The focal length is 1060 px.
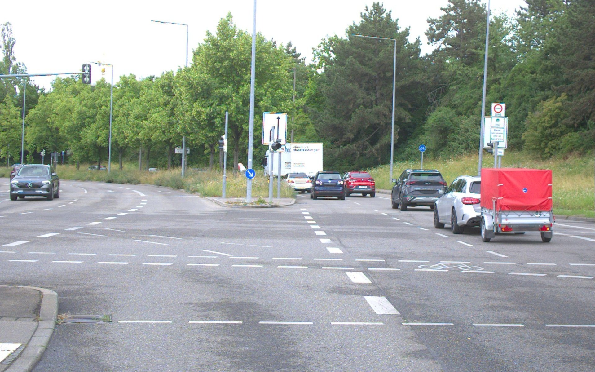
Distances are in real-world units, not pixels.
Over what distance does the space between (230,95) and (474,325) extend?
51.8 m

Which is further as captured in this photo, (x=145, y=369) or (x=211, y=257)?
(x=211, y=257)

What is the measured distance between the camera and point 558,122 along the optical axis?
7101 centimetres

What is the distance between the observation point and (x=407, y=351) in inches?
349

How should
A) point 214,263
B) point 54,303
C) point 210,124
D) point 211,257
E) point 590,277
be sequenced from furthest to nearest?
point 210,124, point 211,257, point 214,263, point 590,277, point 54,303

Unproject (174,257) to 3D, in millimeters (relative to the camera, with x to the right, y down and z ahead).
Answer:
(-2050, 1257, 17950)

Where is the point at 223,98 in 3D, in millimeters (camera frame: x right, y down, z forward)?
(-4150, -4825, 61472)

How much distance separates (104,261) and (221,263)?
6.21ft

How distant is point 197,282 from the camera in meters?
13.7

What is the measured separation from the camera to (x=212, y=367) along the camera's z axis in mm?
8086

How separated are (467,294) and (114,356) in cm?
583

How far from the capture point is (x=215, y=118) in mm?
60698

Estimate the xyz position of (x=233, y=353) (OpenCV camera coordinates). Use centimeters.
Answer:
(-51, 140, 873)

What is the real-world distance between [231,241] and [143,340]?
13.2 m

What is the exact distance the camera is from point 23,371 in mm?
7675

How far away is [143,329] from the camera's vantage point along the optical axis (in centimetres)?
986

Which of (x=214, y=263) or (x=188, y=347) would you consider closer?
(x=188, y=347)

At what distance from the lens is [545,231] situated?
22.2 m

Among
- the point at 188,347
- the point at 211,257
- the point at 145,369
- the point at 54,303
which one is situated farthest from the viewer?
the point at 211,257

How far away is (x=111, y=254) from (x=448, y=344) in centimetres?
1005

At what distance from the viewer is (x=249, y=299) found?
12026 millimetres

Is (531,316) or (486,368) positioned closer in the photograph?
(486,368)

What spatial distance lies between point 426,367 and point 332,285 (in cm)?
555
